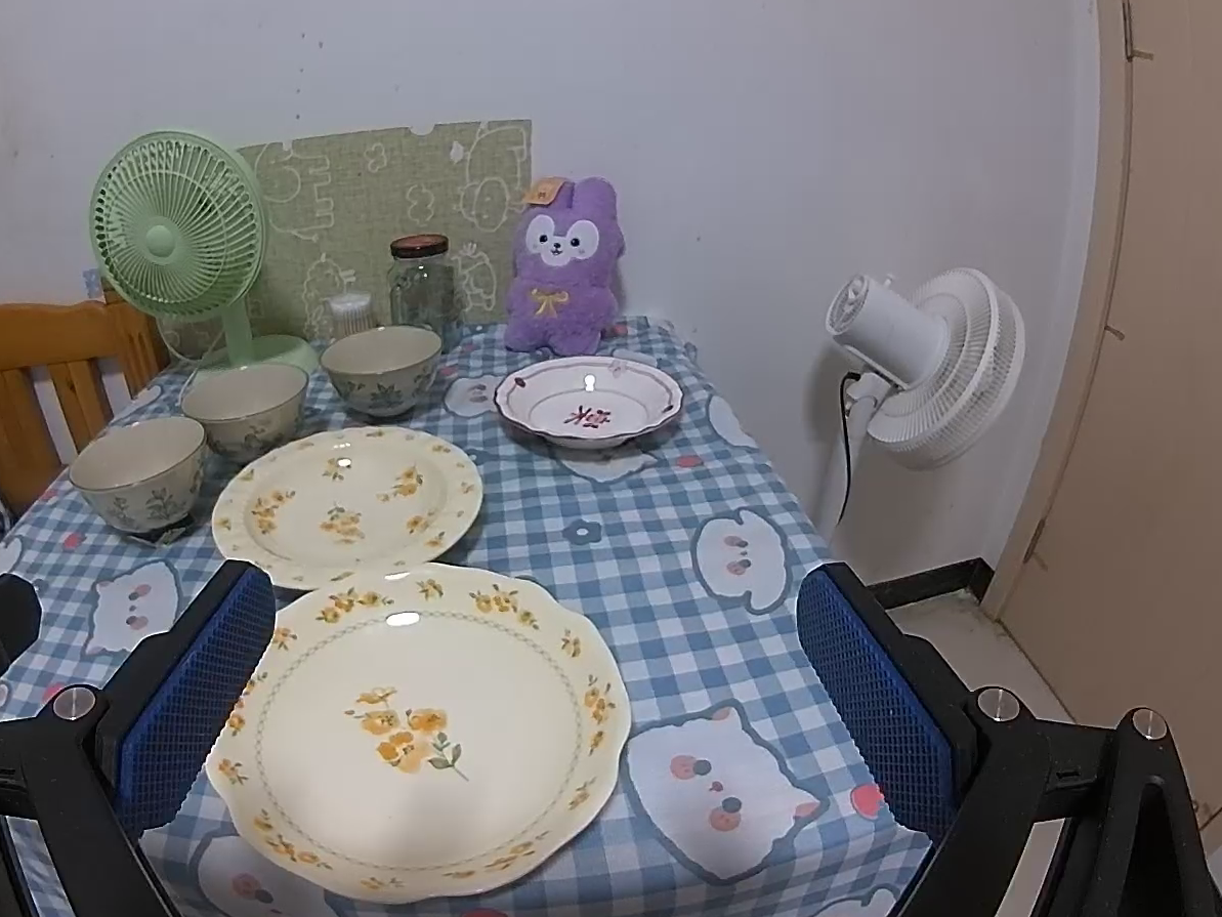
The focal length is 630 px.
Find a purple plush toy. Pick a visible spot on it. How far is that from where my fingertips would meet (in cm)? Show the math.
Where the fingertips would meet: pixel (539, 561), depth ≈ 12.9 cm
Purple plush toy: pixel (559, 300), depth ≈ 73.2 cm
Forward = object depth − fingertip depth = 73.2 − 12.9 = 60.3 cm
Right of the fingertips ≈ 2.9 cm
Down from the fingertips ≈ -13.8 cm
Straight-line distance = √(forward² + right² + down²) = √(60.3² + 2.9² + (-13.8)²) = 61.9 cm
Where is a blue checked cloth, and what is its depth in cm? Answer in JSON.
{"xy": [747, 856], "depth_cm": 21.8}
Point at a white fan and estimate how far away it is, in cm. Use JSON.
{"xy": [940, 351], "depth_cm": 69.6}
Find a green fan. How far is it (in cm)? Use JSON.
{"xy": [178, 217], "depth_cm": 55.2}
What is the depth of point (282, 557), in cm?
40.8
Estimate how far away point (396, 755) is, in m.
0.28
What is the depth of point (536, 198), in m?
0.76
